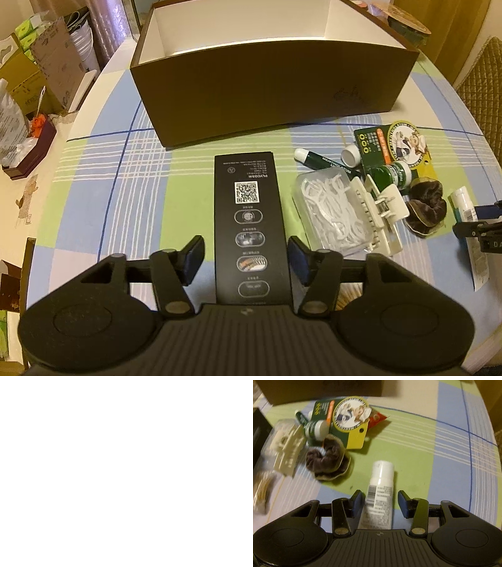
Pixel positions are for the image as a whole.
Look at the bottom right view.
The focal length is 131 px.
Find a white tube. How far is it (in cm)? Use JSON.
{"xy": [380, 489], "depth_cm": 12.5}
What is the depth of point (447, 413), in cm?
23.0
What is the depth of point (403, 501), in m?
0.105
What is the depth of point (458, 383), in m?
0.288
